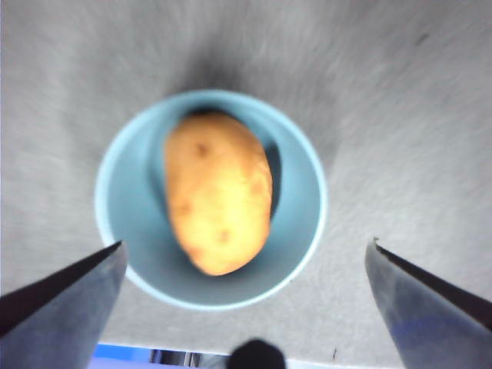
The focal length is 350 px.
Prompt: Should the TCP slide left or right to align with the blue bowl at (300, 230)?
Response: Right

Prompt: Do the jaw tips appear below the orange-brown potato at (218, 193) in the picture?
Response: Yes

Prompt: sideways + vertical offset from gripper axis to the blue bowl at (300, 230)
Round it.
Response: Right by 1 in / down by 1 in

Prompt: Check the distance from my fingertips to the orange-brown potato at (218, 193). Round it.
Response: 2 in

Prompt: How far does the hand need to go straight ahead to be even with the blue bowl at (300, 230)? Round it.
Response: 3 in

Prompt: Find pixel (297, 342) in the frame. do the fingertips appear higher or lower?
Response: Higher

